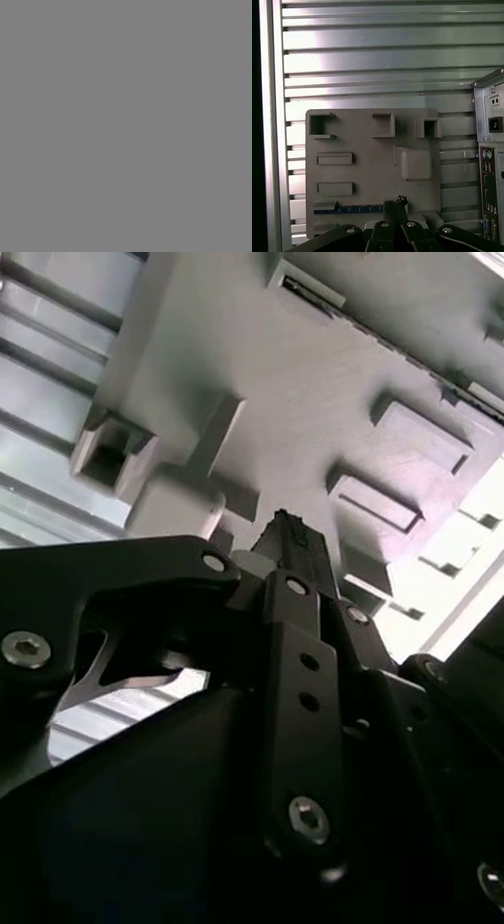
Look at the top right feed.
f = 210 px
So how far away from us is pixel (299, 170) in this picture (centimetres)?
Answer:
Roughly 33.7 centimetres from the viewpoint.
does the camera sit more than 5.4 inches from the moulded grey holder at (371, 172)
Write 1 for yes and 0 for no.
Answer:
1
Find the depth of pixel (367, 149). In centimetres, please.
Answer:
The camera is 33.5 centimetres from pixel (367, 149).
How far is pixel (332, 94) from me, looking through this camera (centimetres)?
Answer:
I'd say 34.5 centimetres.
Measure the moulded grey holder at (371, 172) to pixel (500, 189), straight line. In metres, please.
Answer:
It's about 0.187 metres.
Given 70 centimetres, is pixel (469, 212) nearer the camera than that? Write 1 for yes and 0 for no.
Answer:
1
